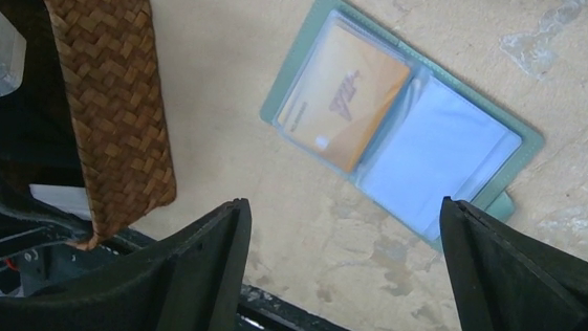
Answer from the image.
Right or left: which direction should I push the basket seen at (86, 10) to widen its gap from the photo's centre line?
Left
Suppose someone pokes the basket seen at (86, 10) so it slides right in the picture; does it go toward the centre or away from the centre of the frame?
Toward the centre
